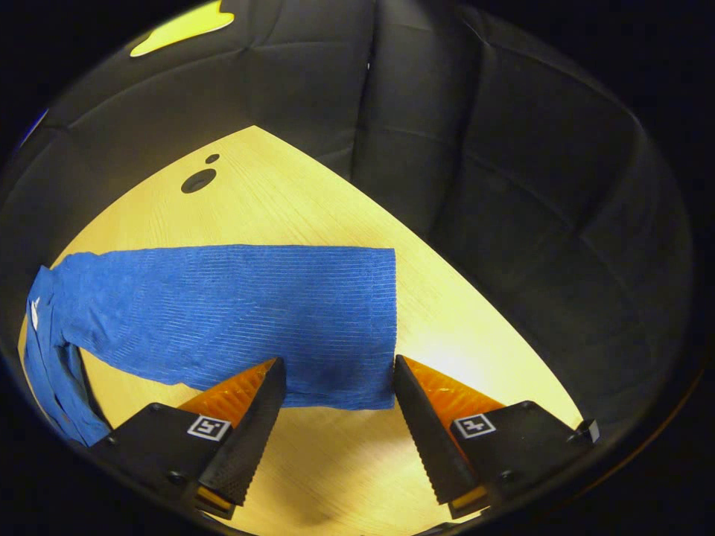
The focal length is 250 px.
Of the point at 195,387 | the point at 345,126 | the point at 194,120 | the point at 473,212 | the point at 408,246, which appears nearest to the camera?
the point at 195,387

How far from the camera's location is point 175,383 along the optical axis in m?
0.11

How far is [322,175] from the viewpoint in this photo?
0.21m

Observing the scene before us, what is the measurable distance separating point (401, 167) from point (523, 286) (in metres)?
0.47

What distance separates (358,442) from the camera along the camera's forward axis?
0.10 m

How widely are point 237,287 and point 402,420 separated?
0.14 m

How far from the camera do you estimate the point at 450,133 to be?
15.82 inches

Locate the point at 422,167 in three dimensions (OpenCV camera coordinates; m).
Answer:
(0.157, -0.265, 0.500)

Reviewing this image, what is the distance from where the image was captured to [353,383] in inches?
4.67

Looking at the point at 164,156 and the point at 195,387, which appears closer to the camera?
the point at 195,387

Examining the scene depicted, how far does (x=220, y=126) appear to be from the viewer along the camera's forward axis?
29.8 centimetres

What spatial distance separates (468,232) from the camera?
56.7 cm

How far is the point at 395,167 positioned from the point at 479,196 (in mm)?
212

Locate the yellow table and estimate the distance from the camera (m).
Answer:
(454,328), 0.135 m

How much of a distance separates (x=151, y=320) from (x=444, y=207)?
0.64 m

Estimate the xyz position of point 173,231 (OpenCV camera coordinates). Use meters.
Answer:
(-0.178, -0.042, 0.179)

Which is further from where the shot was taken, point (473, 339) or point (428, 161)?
point (428, 161)

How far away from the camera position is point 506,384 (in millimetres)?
114
